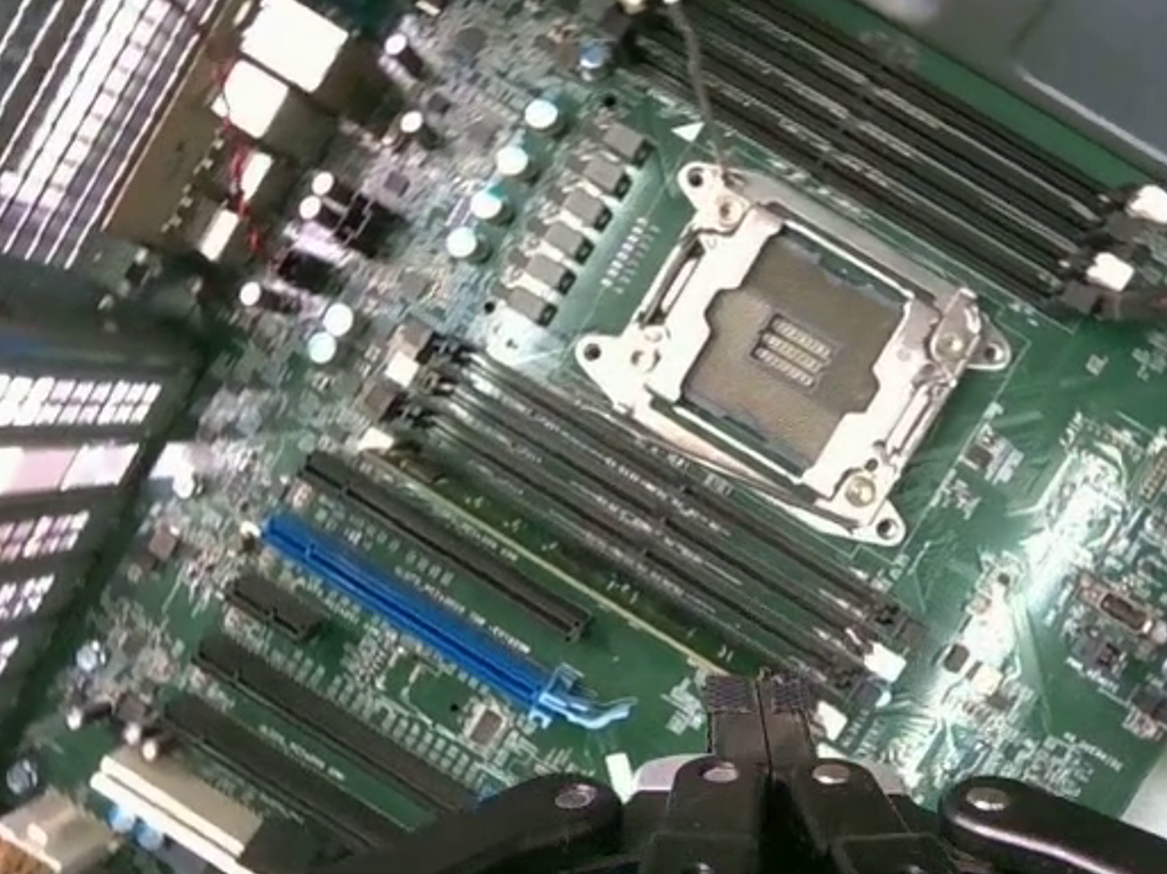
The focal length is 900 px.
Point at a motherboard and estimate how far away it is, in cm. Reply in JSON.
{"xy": [704, 358], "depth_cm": 24.6}
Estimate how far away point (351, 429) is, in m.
0.256
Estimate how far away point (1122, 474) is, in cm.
24.3
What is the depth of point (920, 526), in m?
0.247
